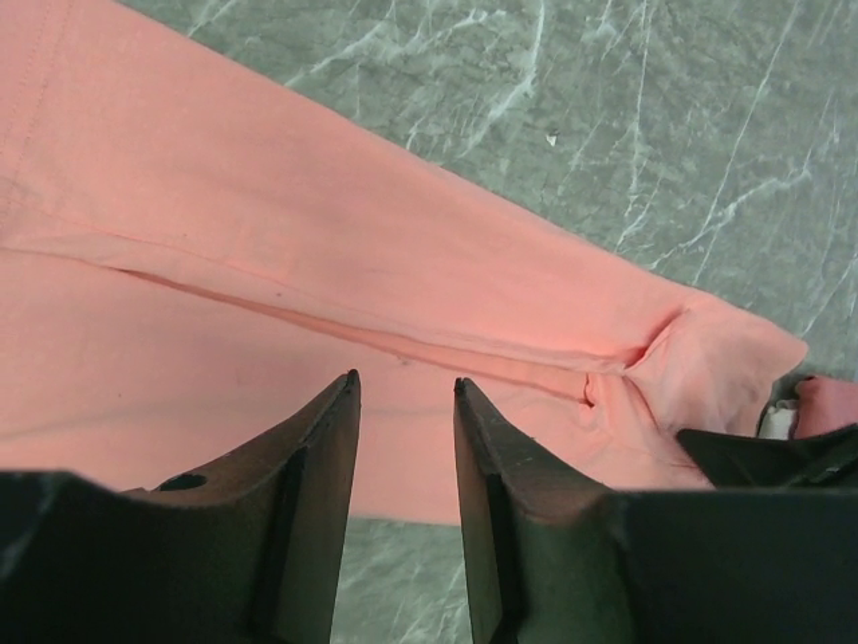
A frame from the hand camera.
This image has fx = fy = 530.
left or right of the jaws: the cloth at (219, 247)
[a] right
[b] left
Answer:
[b] left
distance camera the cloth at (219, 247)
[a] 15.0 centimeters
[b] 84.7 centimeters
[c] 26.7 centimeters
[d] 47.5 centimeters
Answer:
[c] 26.7 centimeters
